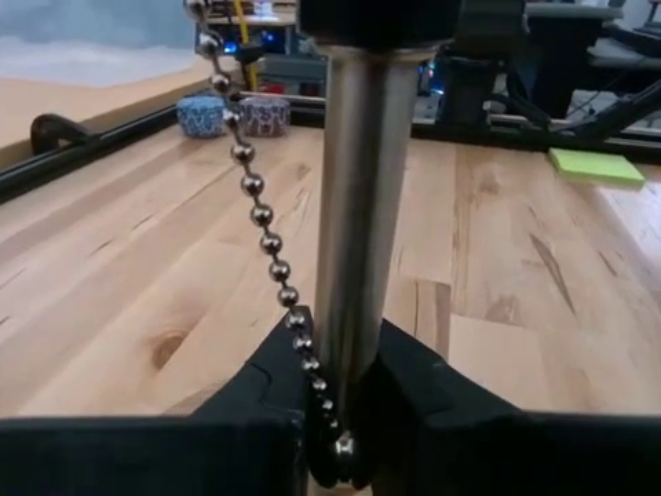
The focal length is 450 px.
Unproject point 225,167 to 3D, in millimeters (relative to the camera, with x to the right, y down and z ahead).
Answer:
(-98, -75, 408)

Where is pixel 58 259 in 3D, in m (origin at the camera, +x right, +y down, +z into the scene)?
(-0.169, 0.007, 0.263)

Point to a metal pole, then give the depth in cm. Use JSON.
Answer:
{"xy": [361, 207], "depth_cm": 6.1}

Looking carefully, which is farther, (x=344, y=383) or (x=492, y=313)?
(x=492, y=313)

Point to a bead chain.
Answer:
[265,221]

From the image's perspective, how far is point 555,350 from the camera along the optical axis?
22.2cm

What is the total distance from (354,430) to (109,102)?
559 mm

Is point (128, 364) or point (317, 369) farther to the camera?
point (128, 364)

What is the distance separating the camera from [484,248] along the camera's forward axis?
30.5cm

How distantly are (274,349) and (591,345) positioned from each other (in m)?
0.21

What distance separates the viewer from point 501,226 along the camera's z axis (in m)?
0.33

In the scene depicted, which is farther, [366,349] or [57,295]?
[57,295]

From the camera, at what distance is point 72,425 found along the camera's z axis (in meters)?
0.03

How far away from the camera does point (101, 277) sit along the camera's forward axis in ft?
0.82

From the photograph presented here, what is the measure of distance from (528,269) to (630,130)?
0.29m

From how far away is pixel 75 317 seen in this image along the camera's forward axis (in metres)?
0.22

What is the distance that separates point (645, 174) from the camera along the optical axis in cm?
43.4

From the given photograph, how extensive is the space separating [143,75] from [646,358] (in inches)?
27.40

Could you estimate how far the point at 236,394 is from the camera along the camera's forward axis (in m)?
0.06
